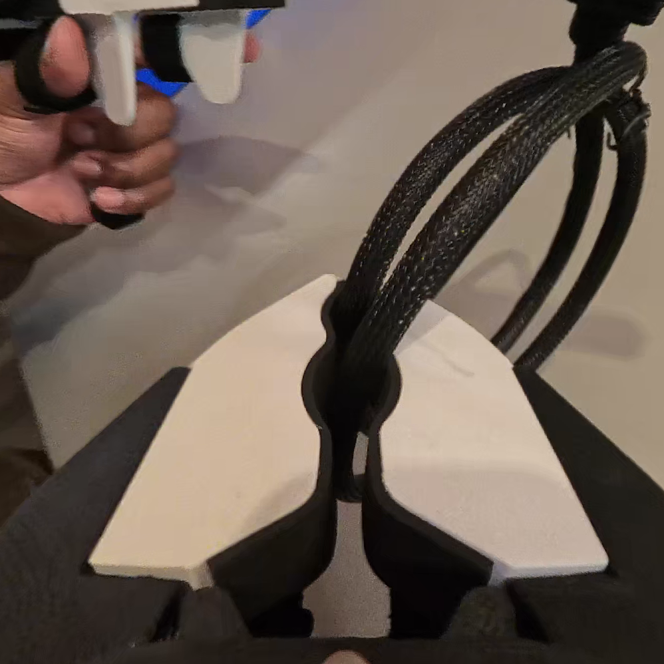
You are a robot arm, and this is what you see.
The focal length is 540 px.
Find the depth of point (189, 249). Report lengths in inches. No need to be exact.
15 in
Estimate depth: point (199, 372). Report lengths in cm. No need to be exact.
10 cm
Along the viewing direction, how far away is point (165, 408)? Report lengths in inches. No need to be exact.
3 in
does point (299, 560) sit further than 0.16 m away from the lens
nope
